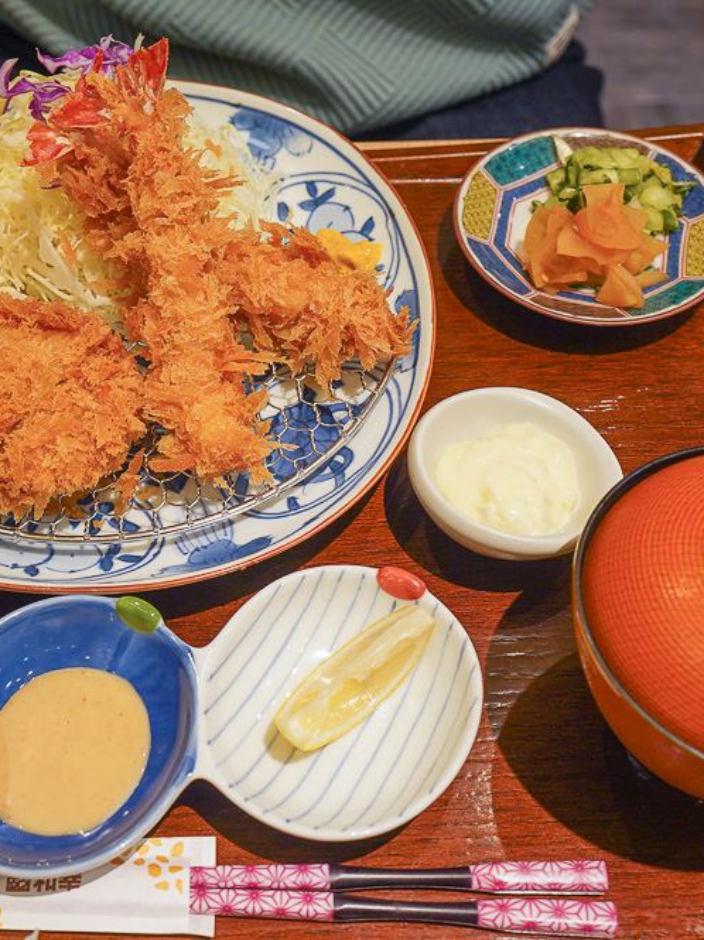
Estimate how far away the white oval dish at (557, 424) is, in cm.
38.1
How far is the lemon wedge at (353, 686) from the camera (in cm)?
34.2
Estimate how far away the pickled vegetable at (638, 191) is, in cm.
45.3
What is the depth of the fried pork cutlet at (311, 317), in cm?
39.3
